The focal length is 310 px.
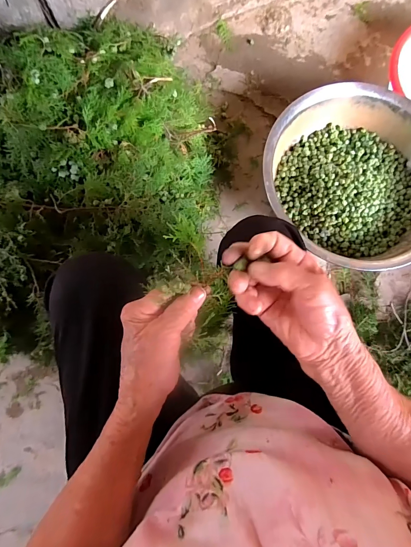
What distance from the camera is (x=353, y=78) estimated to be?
2.806 ft

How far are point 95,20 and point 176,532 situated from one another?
3.305 ft

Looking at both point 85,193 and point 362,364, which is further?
point 85,193

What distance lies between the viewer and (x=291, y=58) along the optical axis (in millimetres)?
864

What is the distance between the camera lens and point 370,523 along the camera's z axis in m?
0.211

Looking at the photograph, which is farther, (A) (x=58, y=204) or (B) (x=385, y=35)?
(B) (x=385, y=35)

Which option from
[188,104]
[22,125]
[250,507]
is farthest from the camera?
[188,104]

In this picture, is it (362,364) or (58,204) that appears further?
(58,204)

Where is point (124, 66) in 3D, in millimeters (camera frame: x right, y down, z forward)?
(-163, -428, 599)

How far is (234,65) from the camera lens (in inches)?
34.24

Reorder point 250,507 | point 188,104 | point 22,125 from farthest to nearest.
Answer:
1. point 188,104
2. point 22,125
3. point 250,507

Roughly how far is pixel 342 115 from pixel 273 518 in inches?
34.01

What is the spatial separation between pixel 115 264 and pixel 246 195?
1.818 feet

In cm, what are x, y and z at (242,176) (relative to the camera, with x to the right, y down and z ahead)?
(10.4, -27.3, 81.7)

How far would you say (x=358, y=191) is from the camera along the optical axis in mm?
725

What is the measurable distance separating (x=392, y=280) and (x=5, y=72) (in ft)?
3.287

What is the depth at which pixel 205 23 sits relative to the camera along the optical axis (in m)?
0.848

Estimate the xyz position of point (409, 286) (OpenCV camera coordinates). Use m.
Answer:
(0.529, 0.029, 0.767)

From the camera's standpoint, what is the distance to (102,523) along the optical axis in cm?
26.6

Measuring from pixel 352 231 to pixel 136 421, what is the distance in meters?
0.667

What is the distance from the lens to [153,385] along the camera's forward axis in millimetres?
277

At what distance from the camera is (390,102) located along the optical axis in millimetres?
699

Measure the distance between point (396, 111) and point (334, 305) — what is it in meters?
0.735
